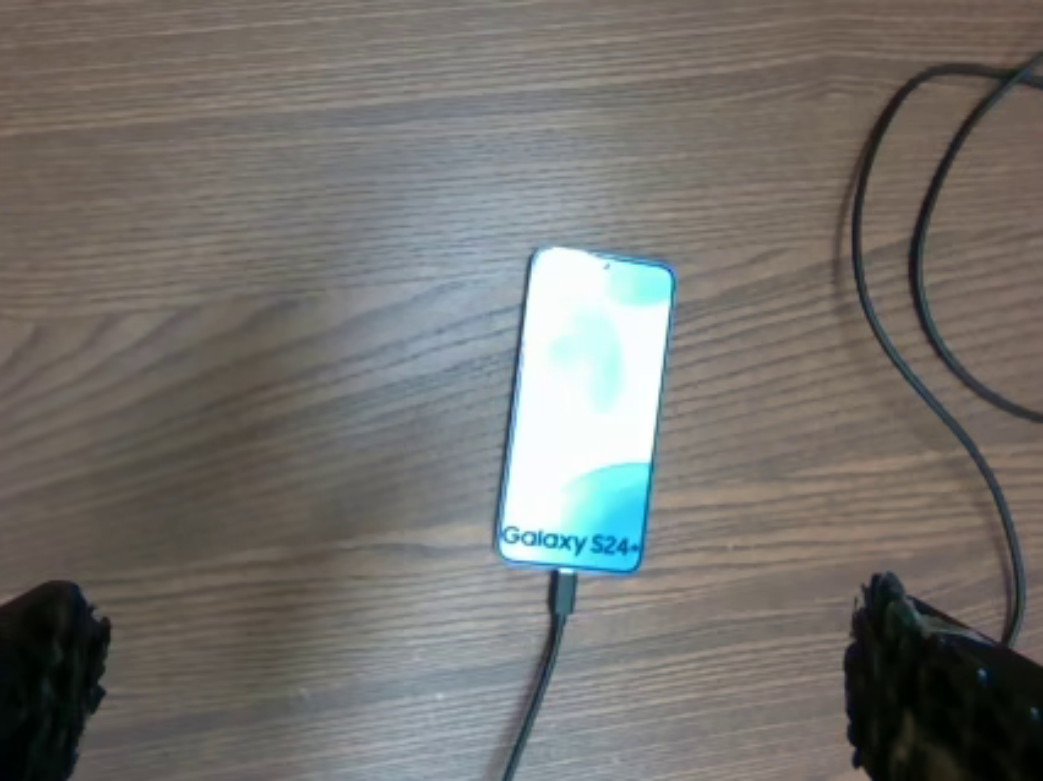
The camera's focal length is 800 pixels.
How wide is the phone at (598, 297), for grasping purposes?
My estimate is 7.5 centimetres.
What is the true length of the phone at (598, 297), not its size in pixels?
Around 15.7 centimetres, longest side.
